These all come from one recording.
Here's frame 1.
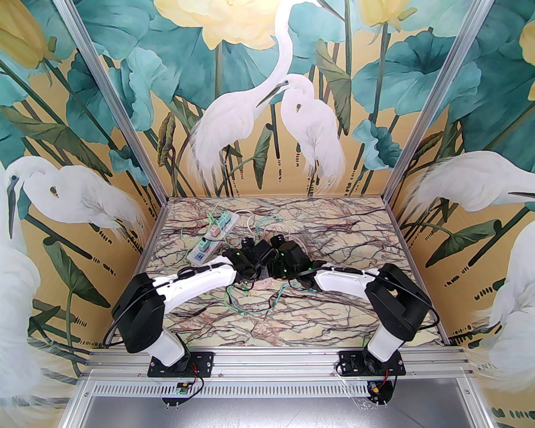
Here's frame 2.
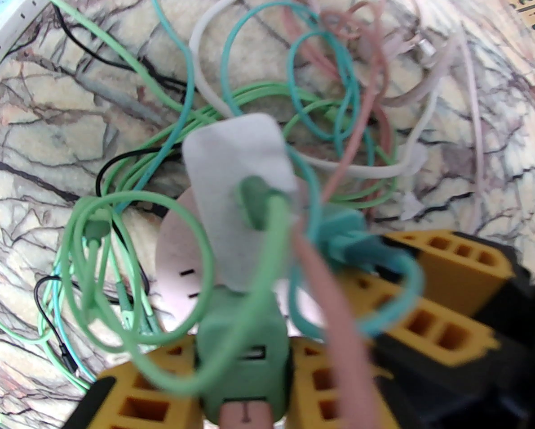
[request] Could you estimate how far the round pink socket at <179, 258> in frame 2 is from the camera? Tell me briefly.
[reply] Roughly 5.6 inches from the viewpoint.
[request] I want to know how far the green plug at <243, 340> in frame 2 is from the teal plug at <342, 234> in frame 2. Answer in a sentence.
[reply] My estimate is 2.2 inches.
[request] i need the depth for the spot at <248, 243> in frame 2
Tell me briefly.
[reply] 3.7 inches or so.
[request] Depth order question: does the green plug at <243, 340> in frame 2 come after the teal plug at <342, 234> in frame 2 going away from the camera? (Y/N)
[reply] N
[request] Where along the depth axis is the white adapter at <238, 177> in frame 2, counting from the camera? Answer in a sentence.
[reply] That's 3.6 inches.
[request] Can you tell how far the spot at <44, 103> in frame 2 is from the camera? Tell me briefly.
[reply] Looks like 5.7 inches.
